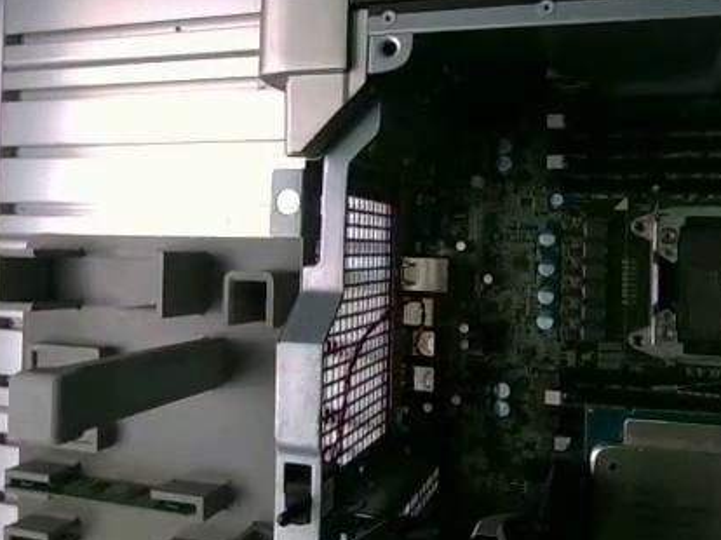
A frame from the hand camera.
measured distance the point at <335, 481> to the point at <552, 445> (inches): 5.1
more distant: the point at <552, 445> or the point at <140, 436>: point at <140, 436>
the point at <157, 405>/the point at <457, 63> closer to camera: point at <457, 63>
the point at <335, 481> observed depth (inches): 8.9
Distance (the point at <457, 63>, the point at <411, 446>) (inches): 6.8
measured depth of the point at <570, 410> (inches): 12.2
the point at <411, 446> distance from viewpoint (inches): 12.6
